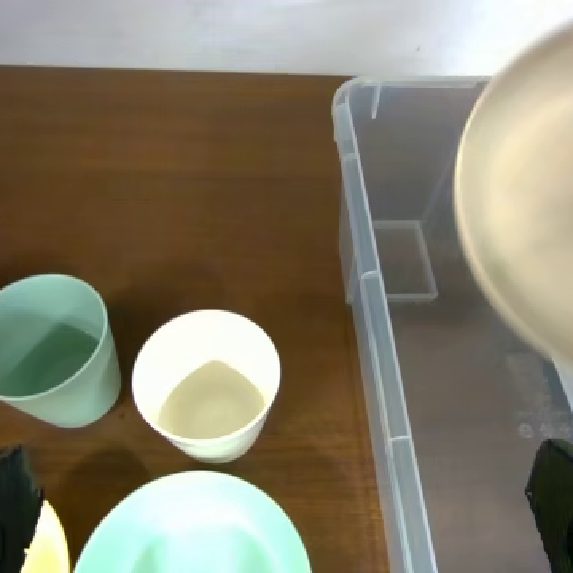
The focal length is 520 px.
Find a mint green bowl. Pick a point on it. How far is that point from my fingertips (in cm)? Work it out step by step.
Where the fingertips would meet: at (284, 470), depth ≈ 9.5 cm
Mint green bowl: at (198, 524), depth ≈ 30.5 cm
Ahead = object depth - fingertip depth = 30.5 - 9.5 = 21.0 cm
Right of the fingertips ≈ -5.3 cm
Down from the fingertips ≈ 10.7 cm
Distance = √(ahead² + right² + down²) = √(21.0² + (-5.3)² + 10.7²) = 24.2 cm
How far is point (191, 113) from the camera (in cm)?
51.8
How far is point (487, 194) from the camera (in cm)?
29.4
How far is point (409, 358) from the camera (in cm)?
37.8
